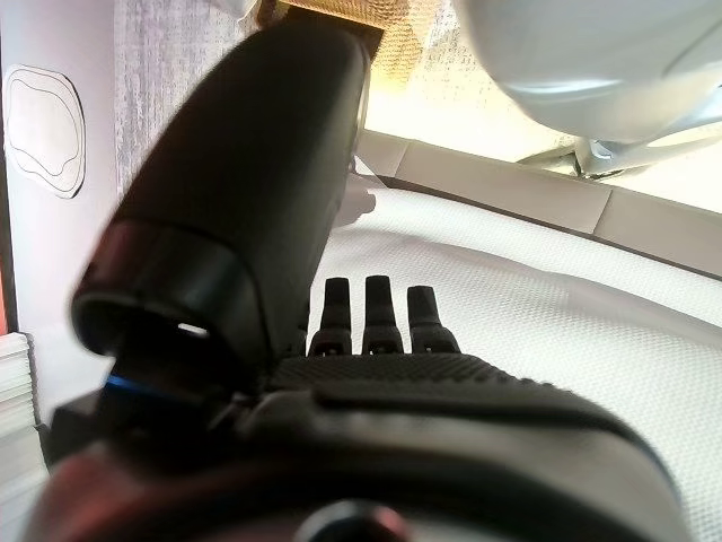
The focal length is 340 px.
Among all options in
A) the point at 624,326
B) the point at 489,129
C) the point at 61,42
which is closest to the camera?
the point at 624,326

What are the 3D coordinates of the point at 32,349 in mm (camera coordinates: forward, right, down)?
(2442, -2145, 580)

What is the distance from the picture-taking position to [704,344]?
0.869 feet

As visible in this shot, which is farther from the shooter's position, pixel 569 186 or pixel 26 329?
pixel 26 329

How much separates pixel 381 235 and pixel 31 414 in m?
3.460

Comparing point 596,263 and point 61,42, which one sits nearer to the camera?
point 596,263

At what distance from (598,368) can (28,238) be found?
9.052 ft

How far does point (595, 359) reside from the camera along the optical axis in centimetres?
27.2

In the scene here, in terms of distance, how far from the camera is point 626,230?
1.191 feet

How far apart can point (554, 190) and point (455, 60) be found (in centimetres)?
40.9

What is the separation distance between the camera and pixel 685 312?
0.300 m

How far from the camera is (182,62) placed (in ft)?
3.781

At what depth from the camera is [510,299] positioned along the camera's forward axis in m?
0.307

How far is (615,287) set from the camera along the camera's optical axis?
1.065 ft

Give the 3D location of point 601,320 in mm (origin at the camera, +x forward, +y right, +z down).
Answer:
(285, 224, 43)

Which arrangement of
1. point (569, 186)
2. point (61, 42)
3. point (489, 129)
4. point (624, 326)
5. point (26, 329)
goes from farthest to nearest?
1. point (26, 329)
2. point (61, 42)
3. point (489, 129)
4. point (569, 186)
5. point (624, 326)

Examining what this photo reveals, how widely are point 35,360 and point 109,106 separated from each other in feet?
6.830

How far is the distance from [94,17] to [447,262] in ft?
5.796

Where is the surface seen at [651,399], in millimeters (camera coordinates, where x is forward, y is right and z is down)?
(254, 239, 98)

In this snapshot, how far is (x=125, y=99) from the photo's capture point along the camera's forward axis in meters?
1.349

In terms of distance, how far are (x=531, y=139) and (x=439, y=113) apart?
0.597 ft

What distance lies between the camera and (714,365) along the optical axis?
0.833 feet

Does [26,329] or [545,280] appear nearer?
[545,280]
